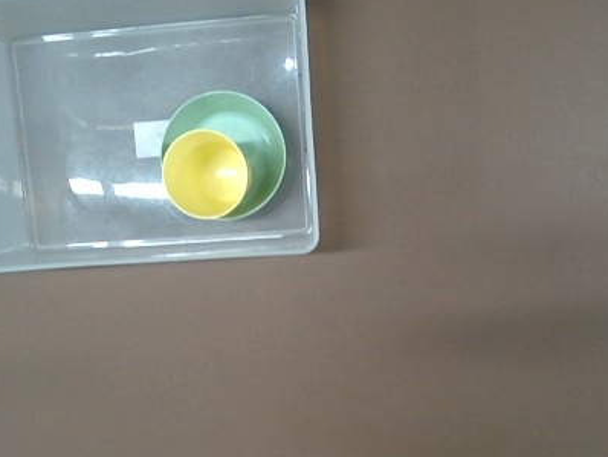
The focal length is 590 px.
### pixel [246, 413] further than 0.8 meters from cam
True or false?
False.

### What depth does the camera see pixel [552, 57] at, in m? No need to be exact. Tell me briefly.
Close to 0.58 meters.

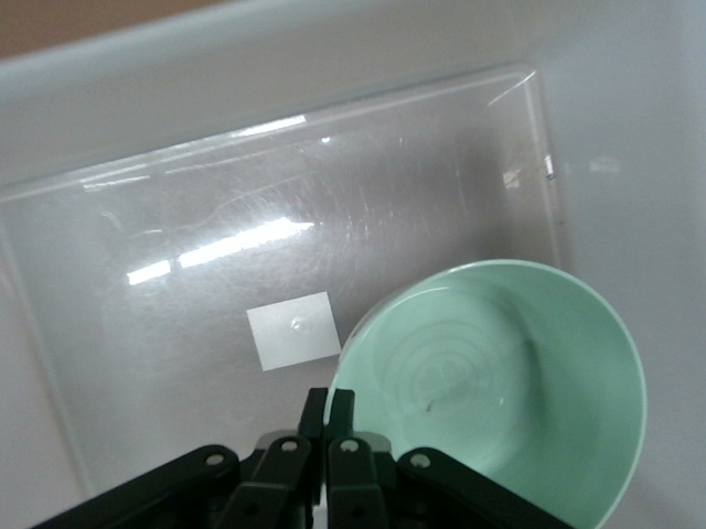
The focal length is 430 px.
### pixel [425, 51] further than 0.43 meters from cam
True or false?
False.

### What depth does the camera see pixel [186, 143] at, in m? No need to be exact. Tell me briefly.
Close to 0.22 meters.

